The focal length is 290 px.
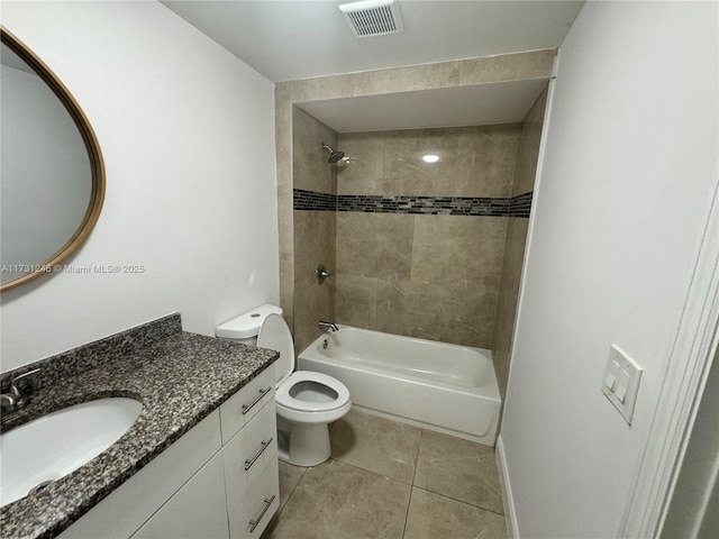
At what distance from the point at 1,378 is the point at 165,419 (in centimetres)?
48

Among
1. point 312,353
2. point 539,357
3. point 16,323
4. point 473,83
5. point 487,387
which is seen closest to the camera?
point 16,323

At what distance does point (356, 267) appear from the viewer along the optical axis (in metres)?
2.68

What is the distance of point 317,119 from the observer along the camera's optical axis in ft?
6.99

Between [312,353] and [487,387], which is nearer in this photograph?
[487,387]

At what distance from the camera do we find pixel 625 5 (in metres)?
0.79

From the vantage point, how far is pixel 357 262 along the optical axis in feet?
8.74

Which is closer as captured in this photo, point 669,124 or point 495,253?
point 669,124

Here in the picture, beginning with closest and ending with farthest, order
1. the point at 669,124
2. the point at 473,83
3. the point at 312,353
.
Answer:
1. the point at 669,124
2. the point at 473,83
3. the point at 312,353

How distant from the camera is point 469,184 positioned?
226 cm

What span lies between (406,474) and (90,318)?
5.62 ft

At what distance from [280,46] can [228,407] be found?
5.36 ft

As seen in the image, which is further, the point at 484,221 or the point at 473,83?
the point at 484,221

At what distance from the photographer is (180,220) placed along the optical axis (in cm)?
131

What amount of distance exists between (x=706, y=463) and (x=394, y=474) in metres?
1.52

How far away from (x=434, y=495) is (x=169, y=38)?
2.50 metres

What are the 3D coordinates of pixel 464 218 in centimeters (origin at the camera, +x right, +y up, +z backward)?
(84, 41, -231)

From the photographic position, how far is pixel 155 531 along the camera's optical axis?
29.9 inches

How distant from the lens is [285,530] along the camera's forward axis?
1.35 metres

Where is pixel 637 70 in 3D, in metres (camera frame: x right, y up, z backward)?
(0.68, 0.49, -0.70)

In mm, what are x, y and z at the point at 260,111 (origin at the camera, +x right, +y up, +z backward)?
(-601, 954, -1742)

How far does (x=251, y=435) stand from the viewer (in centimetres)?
111

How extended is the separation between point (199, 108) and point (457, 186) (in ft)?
5.90
